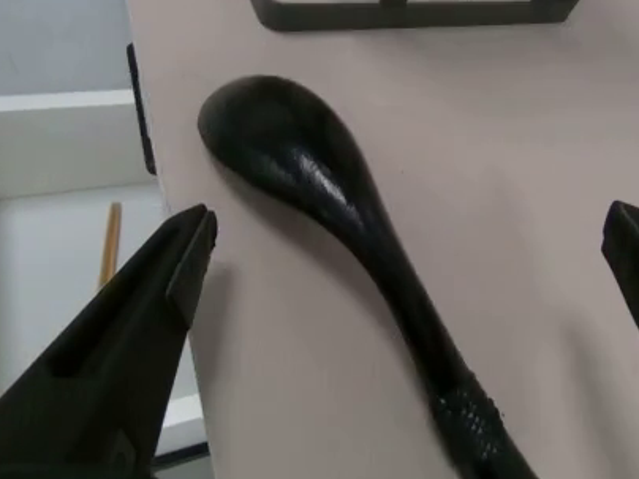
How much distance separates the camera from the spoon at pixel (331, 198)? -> 13.4 cm
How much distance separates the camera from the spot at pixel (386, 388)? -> 13.4 cm
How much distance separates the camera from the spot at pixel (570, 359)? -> 14.6 cm
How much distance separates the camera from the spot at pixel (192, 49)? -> 18.0 cm
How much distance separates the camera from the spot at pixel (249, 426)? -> 12.6 cm
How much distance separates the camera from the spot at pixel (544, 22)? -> 22.4 cm
